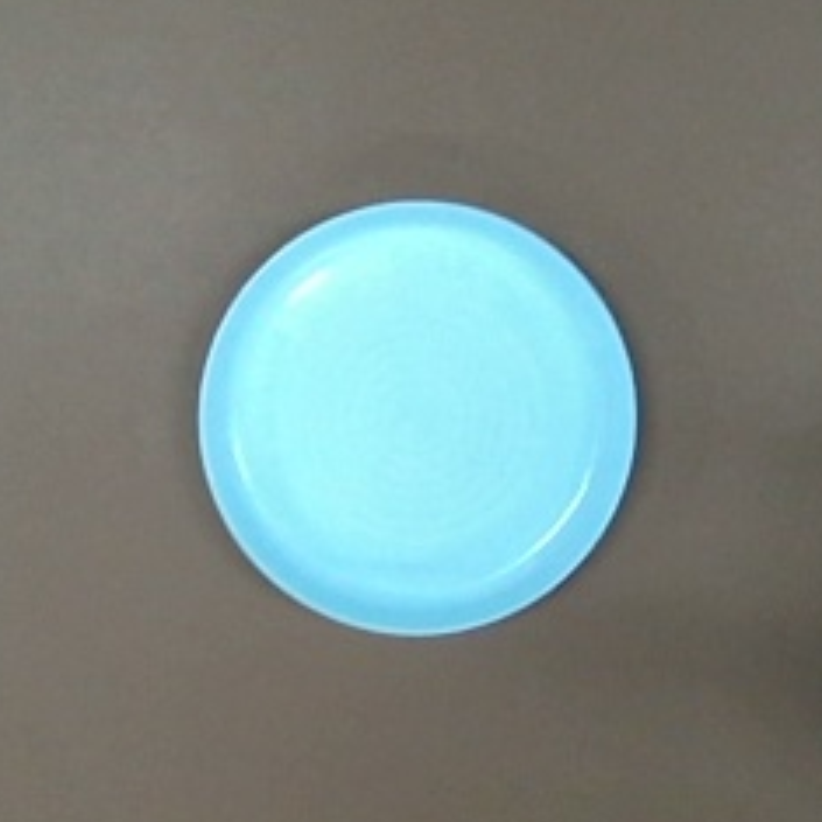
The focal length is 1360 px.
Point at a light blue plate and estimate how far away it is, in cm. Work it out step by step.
Pixel: (417, 383)
Endpoints: (201, 419), (634, 419)
Size in pixels = 634 - 201 = 433 px
Actual size ≈ 18.5 cm
Depth = focal length × actual size / size in pixels = 1360 × 18.5 / 433 = 58.1 cm
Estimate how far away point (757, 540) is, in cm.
59.2
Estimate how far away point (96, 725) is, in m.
0.63
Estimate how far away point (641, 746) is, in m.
0.61
